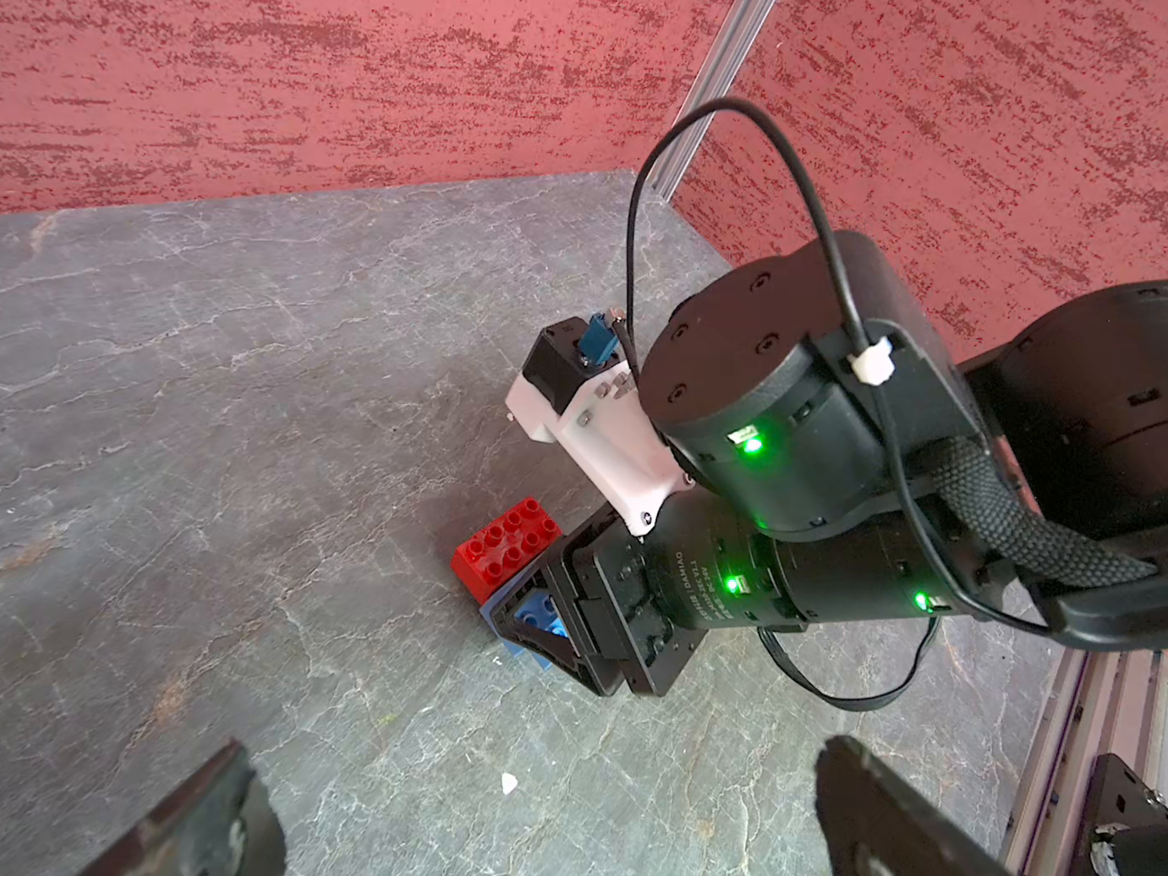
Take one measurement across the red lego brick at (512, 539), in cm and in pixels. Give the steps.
Physical size ≈ 6.6 cm
Edges: (463, 582), (544, 512)
Apparent size = √((544 − 463)² + (582 − 512)²) = 107 px
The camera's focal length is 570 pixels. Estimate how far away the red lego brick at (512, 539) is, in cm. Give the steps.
Distance from the camera = focal length × physical size / apparent size = 570 × 6.6 / 107 = 35.2 cm
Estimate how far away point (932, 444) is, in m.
0.150
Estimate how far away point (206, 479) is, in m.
0.333
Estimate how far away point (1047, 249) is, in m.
0.567
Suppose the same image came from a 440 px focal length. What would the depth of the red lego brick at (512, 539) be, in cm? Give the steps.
Distance from the camera = focal length × physical size / apparent size = 440 × 6.6 / 107 = 27.1 cm
